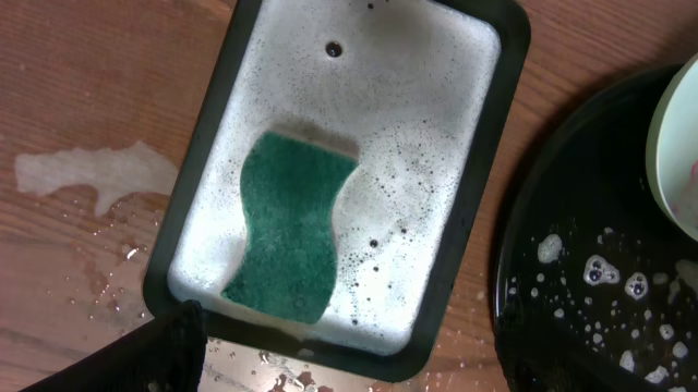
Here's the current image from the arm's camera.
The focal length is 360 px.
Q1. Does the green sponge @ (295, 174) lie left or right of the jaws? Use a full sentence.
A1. To bring the tool in line with the green sponge @ (295, 174), nudge it left.

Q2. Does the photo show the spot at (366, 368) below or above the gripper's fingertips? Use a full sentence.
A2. In the photo, the spot at (366, 368) is below the gripper's fingertips.

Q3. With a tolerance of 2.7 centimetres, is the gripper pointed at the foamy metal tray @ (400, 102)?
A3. No

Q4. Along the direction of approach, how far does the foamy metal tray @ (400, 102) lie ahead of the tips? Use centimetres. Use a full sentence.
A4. Measured along the approach axis, the fingertips are short of the foamy metal tray @ (400, 102) by 18.8 centimetres.

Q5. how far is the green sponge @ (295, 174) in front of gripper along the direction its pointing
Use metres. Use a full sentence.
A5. The approach-axis offset between the TCP and the green sponge @ (295, 174) is 0.156 metres.

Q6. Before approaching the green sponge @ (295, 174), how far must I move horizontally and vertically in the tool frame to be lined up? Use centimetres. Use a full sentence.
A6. The sideways and vertical offset from the gripper's axis to the green sponge @ (295, 174) is 3.9 centimetres left and 2.2 centimetres down.

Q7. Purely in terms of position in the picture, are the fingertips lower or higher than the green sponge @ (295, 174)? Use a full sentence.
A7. In the picture, the fingertips appear lower than the green sponge @ (295, 174).

